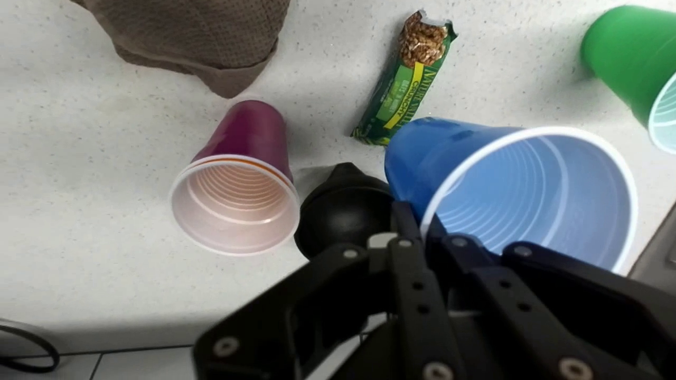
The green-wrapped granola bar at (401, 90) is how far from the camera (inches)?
Around 13.2in.

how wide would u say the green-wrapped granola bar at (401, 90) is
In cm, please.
Around 4.2cm.

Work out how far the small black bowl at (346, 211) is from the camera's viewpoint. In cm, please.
Around 41.6cm.

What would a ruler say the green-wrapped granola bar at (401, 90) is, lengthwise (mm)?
Around 120mm.

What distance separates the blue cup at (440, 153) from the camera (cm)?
Around 16.0cm.

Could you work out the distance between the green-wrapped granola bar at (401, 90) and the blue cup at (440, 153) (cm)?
Around 19.0cm.

